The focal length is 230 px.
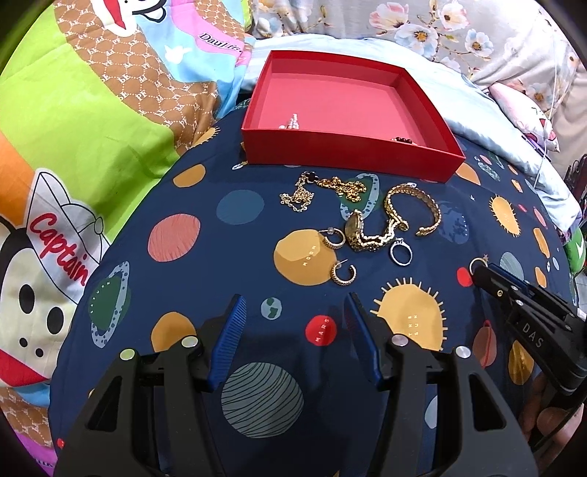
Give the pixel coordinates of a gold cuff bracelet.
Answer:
[413,209]

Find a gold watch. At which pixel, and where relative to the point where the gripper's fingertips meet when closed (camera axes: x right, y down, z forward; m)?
(367,235), offset (0.060, -0.037, 0.045)

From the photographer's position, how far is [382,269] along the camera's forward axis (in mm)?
158

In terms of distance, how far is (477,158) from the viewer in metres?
0.289

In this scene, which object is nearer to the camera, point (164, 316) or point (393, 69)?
point (164, 316)

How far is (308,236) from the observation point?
17.2cm

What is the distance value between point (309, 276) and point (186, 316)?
88 millimetres

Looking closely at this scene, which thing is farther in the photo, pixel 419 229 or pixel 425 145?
pixel 425 145

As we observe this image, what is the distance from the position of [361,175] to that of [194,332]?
20.2cm

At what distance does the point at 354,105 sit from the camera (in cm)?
28.2

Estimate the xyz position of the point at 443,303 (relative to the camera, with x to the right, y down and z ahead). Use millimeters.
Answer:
(116, 51, 142)

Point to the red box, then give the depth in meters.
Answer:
(349,154), 0.203 meters

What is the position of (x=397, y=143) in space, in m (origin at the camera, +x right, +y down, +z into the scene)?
(0.097, -0.089, 0.183)

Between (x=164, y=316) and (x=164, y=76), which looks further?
(x=164, y=76)

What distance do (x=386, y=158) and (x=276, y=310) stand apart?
0.575 feet

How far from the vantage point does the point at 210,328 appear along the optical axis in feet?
0.279

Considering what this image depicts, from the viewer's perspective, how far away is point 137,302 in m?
0.130

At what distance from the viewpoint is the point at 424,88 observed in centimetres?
40.9

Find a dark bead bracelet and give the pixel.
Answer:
(402, 139)

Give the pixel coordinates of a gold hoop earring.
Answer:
(343,273)

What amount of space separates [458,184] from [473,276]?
5.25 inches

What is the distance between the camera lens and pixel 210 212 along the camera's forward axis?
182 millimetres

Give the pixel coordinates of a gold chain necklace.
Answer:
(335, 184)
